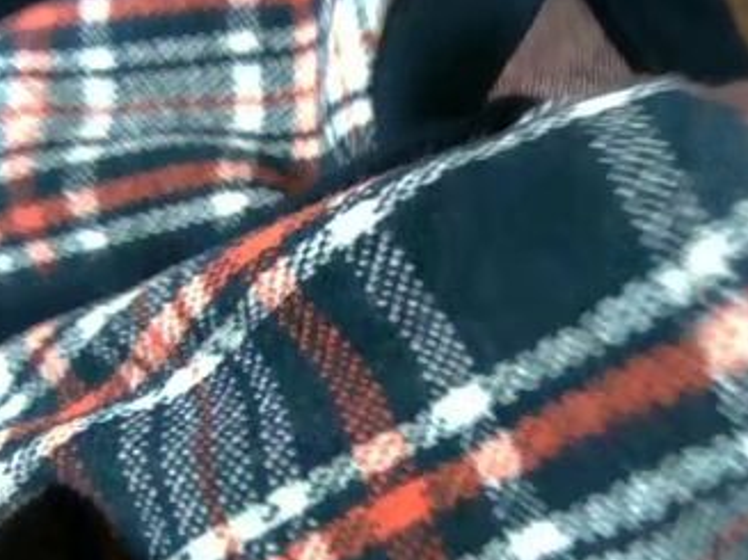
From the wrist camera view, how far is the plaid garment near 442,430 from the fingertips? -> around 2.3 cm
